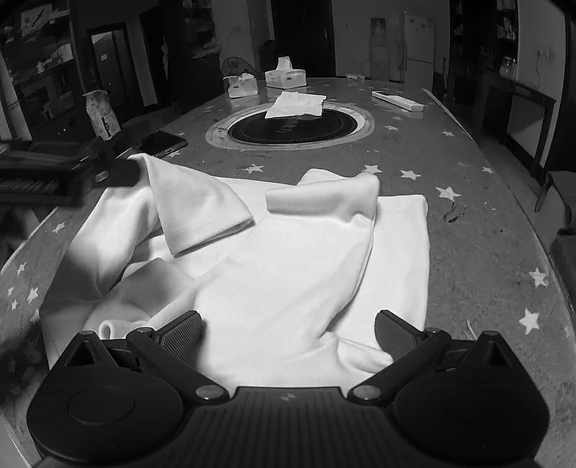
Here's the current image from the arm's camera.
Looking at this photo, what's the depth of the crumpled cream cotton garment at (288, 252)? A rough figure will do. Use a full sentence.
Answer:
The camera is separated from the crumpled cream cotton garment at (288, 252) by 0.20 metres.
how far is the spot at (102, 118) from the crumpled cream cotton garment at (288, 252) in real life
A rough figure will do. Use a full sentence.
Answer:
Going straight from the crumpled cream cotton garment at (288, 252) to the spot at (102, 118) covers 2.27 metres.
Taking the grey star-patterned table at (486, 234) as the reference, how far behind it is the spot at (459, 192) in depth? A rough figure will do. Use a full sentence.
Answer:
Relative to the camera, the spot at (459, 192) is deeper than the grey star-patterned table at (486, 234) by 0.05 metres.
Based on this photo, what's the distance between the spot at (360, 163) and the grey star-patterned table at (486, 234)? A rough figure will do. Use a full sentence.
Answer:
The distance of the spot at (360, 163) from the grey star-patterned table at (486, 234) is about 0.17 metres.
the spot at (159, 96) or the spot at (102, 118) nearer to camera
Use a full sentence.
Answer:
When the spot at (159, 96) and the spot at (102, 118) are compared by distance to the camera, the closer is the spot at (102, 118).
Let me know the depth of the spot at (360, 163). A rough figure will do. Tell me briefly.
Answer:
The scene depth at the spot at (360, 163) is 0.31 metres.
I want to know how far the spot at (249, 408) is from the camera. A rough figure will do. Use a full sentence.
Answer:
In camera coordinates, the spot at (249, 408) has a depth of 0.05 metres.
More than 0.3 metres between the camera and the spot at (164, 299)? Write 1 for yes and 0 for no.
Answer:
0
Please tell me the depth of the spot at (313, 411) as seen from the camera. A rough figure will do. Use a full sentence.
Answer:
Seen from the camera, the spot at (313, 411) lies at a depth of 0.05 metres.
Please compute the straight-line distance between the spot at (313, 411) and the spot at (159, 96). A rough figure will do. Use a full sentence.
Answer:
In the real scene, the spot at (313, 411) and the spot at (159, 96) are separated by 5.17 metres, point to point.
